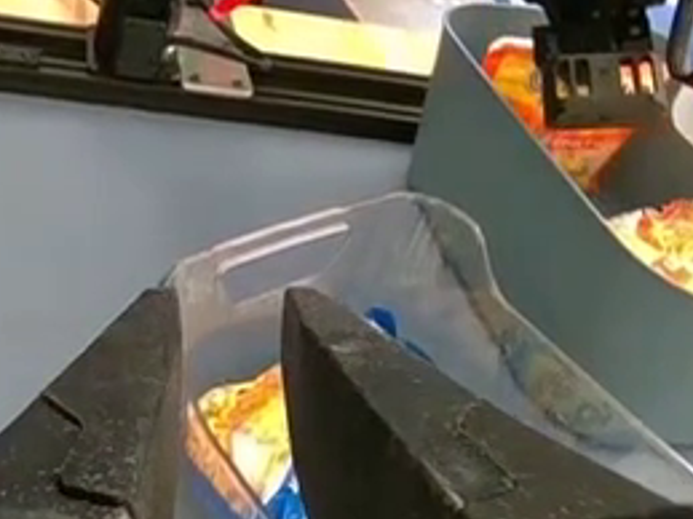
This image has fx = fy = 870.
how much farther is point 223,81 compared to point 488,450 0.536 m
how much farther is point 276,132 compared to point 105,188 0.103 m
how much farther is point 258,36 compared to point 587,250 0.283 m
